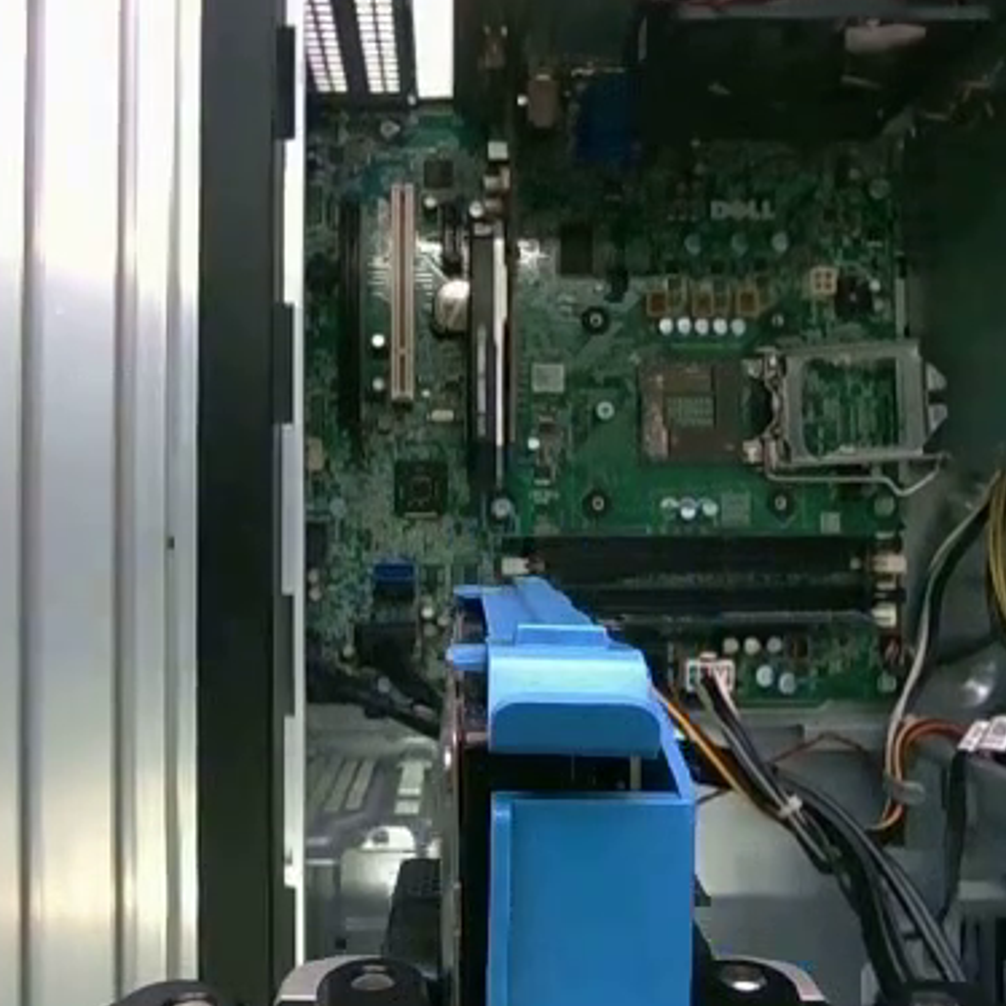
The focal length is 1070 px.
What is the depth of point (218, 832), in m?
0.27
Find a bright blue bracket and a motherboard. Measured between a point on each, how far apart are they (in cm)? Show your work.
Bright blue bracket: pixel (591, 889), depth ~ 10.7 cm
Motherboard: pixel (626, 379), depth ~ 43.5 cm
Difference in the image plane ~ 10.3 cm
Depth difference = 43.5 - 10.7 = 32.8 cm
Total distance = sqrt(difference in the image plane**2 + depth difference**2) = sqrt(10.3**2 + 32.8**2) = 34.4 cm
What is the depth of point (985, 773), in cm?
35.7
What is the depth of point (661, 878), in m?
0.11
